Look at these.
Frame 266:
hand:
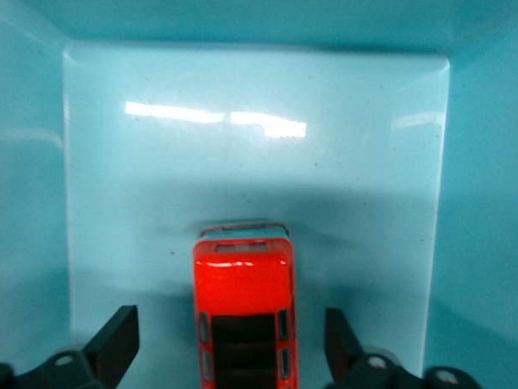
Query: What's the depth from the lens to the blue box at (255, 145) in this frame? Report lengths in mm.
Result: Its depth is about 184 mm.
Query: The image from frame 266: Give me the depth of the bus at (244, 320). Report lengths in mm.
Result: Somewhere near 142 mm.
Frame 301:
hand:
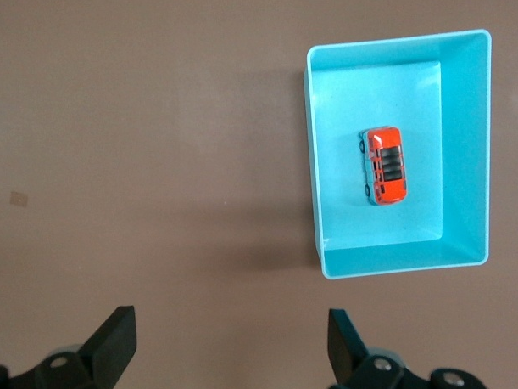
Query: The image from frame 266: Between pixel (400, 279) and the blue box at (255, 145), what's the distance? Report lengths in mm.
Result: About 115 mm, straight-line.
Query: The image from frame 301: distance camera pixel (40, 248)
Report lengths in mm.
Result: 552 mm from the camera.
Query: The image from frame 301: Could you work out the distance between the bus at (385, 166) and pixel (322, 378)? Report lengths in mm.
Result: I'd say 395 mm.
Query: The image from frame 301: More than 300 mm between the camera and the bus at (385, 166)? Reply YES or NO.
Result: YES.
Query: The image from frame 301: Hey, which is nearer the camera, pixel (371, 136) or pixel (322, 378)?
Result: Pixel (371, 136) is in front.
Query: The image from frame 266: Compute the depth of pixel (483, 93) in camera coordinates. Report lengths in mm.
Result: Somewhere near 157 mm.
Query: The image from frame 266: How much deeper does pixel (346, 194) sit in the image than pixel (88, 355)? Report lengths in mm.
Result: I'd say 74 mm.
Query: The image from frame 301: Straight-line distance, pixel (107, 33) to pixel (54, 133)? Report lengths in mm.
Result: They're about 182 mm apart.
